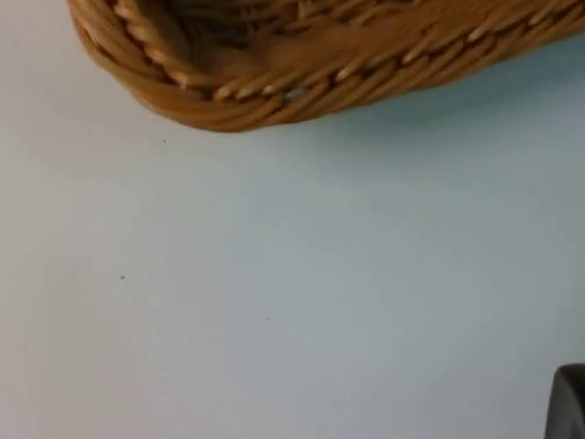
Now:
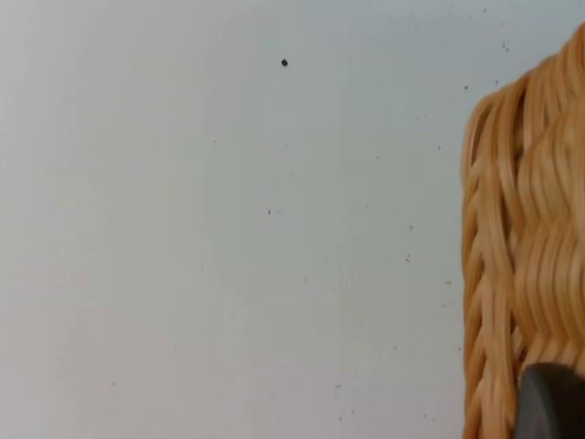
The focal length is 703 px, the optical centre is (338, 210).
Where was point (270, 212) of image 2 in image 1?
out of view
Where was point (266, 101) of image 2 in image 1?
out of view
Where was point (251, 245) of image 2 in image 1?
out of view
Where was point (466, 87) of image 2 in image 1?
out of view
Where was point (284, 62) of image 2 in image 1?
out of view
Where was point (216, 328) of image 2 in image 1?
out of view
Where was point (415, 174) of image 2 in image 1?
out of view
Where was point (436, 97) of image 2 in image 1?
out of view
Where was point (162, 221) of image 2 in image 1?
out of view
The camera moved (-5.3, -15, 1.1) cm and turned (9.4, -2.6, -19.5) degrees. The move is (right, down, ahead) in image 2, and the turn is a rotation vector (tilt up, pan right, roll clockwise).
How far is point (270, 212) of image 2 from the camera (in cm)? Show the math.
Match in image 1: out of view, so can't triangulate
Depth by eye ≈ 24.2 cm
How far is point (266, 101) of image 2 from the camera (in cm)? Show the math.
Match in image 1: out of view, so can't triangulate
Depth by eye ≈ 24.6 cm
